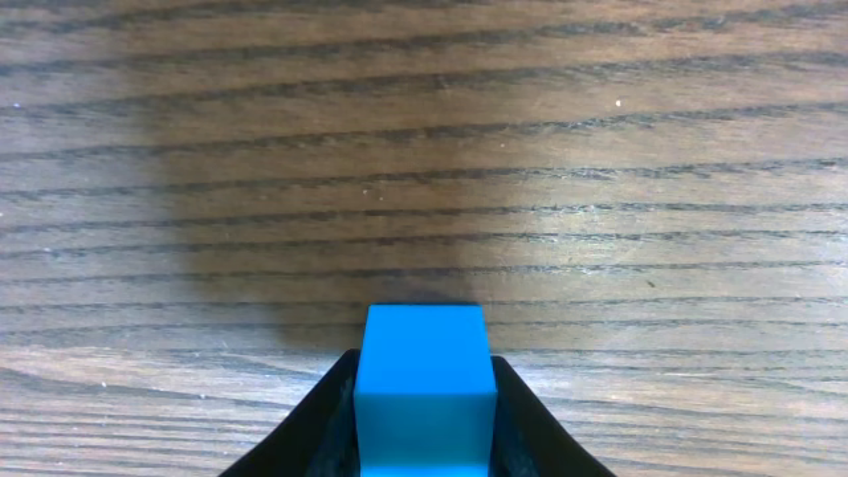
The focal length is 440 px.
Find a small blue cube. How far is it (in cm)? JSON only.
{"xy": [425, 392], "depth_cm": 7.6}
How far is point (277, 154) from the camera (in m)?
0.085
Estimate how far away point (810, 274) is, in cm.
9.8
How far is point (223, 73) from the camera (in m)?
0.079
